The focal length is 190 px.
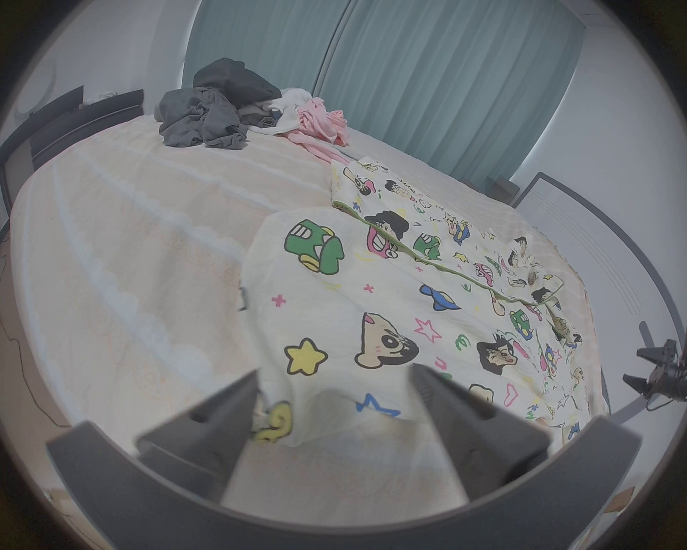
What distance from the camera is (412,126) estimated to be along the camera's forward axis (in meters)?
1.099

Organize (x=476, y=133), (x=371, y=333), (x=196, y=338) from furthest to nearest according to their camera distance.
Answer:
(x=476, y=133) > (x=371, y=333) > (x=196, y=338)

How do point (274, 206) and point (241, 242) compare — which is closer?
point (241, 242)

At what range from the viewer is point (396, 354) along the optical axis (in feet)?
0.346

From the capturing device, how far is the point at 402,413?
0.085 m

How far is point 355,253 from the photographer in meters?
0.156

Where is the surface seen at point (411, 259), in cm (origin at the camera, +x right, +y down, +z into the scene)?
(7.1, -1.7, 18.7)

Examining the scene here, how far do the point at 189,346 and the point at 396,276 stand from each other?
14.6cm

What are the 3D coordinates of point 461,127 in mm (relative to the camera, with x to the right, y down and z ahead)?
(881, -1104, 1003)

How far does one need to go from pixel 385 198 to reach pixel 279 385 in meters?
0.271

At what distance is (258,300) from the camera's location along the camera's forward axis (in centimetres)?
10.5

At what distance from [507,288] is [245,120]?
0.683 m

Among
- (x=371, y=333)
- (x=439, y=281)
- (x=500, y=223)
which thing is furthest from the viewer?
(x=500, y=223)

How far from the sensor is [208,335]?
0.270 ft

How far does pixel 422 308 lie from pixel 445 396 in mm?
76

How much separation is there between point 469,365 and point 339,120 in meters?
0.599

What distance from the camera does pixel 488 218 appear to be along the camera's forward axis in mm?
603

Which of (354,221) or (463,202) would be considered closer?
(354,221)

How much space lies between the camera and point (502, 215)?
642 mm

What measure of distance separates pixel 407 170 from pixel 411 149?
3.127ft

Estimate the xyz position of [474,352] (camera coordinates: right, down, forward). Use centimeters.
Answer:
(11.2, 6.6, 13.1)

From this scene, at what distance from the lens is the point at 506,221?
1.985 ft
